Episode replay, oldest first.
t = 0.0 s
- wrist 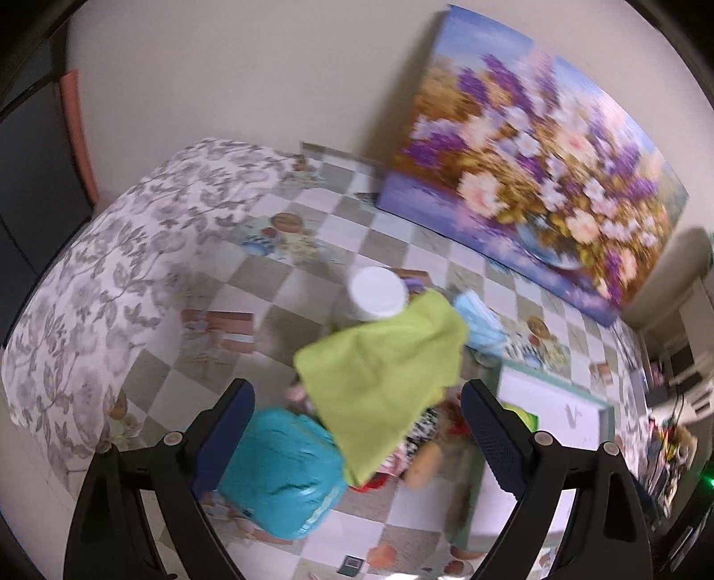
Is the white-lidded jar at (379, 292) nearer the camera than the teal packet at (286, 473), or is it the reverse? the teal packet
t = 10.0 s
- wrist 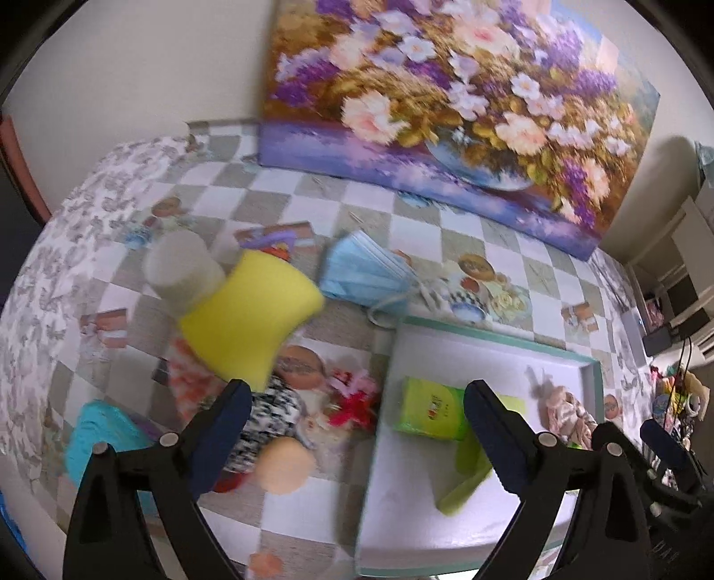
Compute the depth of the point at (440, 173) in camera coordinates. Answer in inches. 13.0 in
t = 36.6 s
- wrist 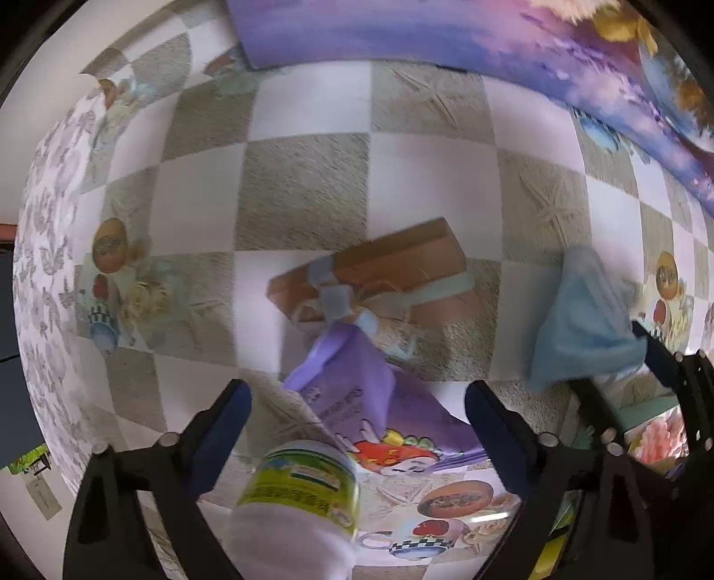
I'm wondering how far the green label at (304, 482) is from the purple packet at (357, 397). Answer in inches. 2.1 in
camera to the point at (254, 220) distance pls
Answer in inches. 4.7 in
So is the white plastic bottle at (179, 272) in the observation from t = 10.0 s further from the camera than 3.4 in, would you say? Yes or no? yes
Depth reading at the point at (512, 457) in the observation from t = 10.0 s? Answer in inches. 2.6 in
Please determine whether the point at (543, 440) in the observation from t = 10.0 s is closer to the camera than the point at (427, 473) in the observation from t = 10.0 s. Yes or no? yes
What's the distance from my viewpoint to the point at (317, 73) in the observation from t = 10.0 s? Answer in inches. 9.9 in
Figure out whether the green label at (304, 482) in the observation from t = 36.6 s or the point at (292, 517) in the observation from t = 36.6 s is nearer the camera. the point at (292, 517) in the observation from t = 36.6 s
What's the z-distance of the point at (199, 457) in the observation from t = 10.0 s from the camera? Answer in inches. 2.5 in
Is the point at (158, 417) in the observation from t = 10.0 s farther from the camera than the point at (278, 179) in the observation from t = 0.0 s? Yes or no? no
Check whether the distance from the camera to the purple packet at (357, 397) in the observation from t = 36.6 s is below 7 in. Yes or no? yes
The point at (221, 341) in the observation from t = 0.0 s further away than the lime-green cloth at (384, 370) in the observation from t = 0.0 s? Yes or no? yes
